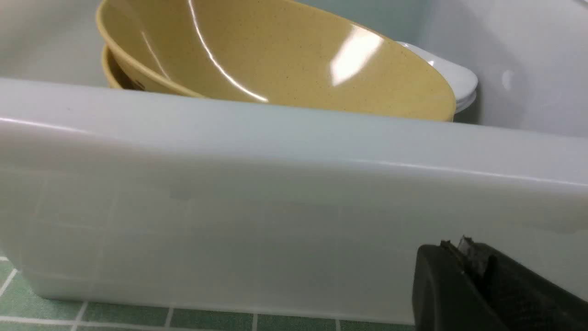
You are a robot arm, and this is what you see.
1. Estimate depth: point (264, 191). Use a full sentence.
In this image, the depth of point (264, 191) is roughly 14 cm.
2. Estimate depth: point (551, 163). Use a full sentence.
In this image, the depth of point (551, 163) is roughly 15 cm.
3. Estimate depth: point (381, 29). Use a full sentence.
In this image, the depth of point (381, 29) is roughly 60 cm.
